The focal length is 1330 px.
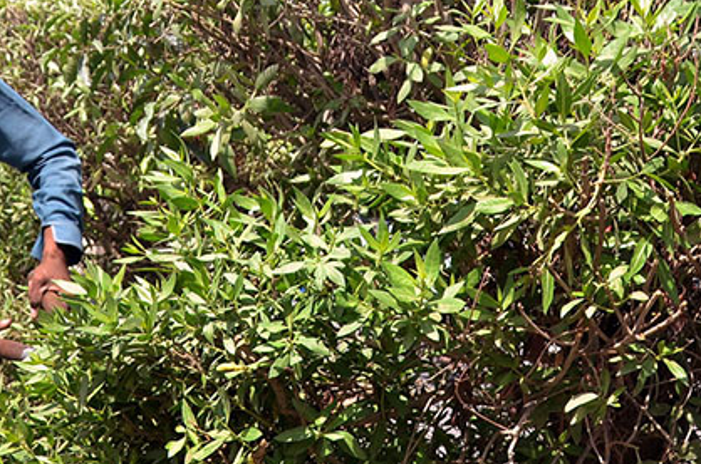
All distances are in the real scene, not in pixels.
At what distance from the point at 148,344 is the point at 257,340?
212mm

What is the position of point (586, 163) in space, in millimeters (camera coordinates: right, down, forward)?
(391, -113, 2252)

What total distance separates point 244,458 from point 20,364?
55 cm

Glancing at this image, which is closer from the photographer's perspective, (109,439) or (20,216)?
(109,439)

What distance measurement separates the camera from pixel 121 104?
443 cm

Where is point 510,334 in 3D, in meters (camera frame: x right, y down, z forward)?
(0.29, 0.19, 2.42)

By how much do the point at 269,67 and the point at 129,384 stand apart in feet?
3.29

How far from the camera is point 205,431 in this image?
2508 mm

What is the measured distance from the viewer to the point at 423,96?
316cm

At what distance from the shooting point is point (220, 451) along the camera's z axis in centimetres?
256

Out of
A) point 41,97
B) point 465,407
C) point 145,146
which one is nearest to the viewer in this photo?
point 465,407

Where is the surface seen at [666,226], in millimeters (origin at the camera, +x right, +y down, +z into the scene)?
(534, -7, 2291)

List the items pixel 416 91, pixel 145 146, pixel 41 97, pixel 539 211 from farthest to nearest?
pixel 41 97
pixel 145 146
pixel 416 91
pixel 539 211

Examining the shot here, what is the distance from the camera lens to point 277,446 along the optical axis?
8.48ft

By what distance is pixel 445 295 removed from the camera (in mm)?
2268

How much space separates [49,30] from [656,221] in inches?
133

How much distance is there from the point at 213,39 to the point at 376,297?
1.43 metres

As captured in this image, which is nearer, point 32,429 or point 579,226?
point 579,226

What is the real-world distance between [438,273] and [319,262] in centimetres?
23

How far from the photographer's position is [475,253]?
2.38 m

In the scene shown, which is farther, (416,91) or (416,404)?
(416,91)

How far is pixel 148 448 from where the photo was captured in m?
2.76

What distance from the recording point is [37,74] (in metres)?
6.31
